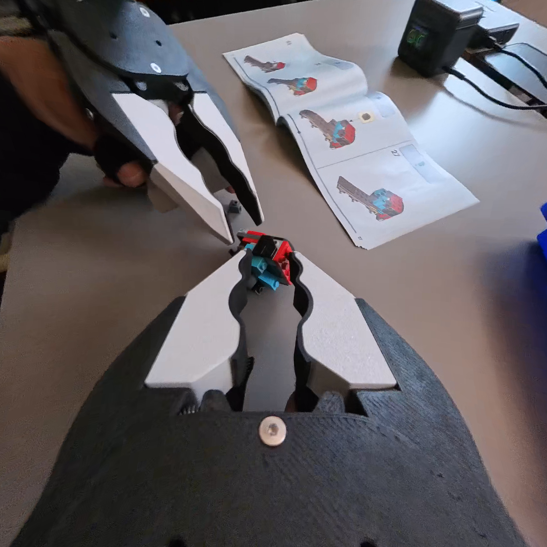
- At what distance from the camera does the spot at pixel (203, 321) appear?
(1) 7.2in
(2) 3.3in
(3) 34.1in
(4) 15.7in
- 2
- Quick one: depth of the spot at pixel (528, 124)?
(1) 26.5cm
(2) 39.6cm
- 1
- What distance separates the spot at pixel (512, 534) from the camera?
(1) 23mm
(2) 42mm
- 2
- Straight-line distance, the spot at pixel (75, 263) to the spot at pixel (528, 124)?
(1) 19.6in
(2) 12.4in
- 1
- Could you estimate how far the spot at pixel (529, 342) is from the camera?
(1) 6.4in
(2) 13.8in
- 1
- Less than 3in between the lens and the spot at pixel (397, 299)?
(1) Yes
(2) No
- 2
